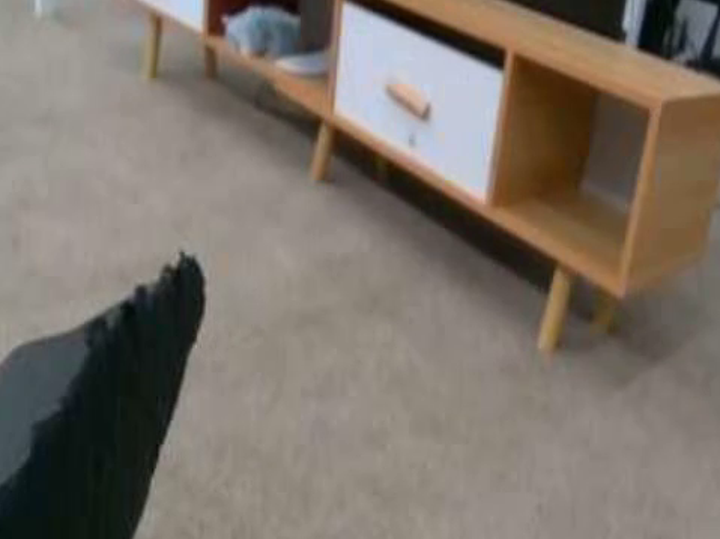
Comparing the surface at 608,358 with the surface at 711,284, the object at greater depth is the surface at 711,284.
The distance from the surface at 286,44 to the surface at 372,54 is 0.41 m.
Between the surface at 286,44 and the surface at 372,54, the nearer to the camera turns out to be the surface at 372,54.
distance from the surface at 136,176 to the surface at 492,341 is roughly 0.83 m
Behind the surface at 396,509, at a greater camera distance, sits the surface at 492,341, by 0.36 m.
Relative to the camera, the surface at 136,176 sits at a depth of 1.64 m.
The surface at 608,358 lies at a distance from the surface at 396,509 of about 0.56 m.
